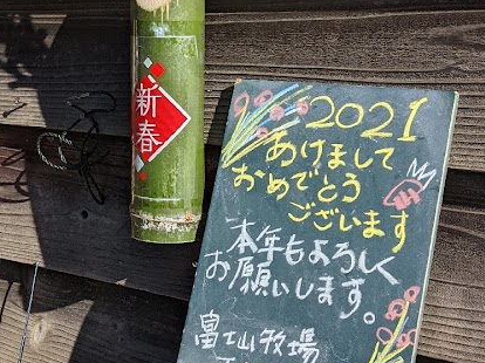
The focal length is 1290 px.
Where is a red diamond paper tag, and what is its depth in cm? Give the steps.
Location: (155, 118)
Endpoints: (155, 157), (157, 63)
Size in pixels = sqrt((157 - 155)^2 + (157 - 63)^2) = 94 px
True size: about 10.4 cm
Distance from the camera = focal length * true size / size in pixels = 1290 * 10.4 / 94 = 142.7 cm
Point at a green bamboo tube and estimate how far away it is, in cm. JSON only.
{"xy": [172, 79], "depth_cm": 142.3}
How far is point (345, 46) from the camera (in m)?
1.42
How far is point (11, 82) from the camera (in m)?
1.67
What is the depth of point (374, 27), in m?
1.40
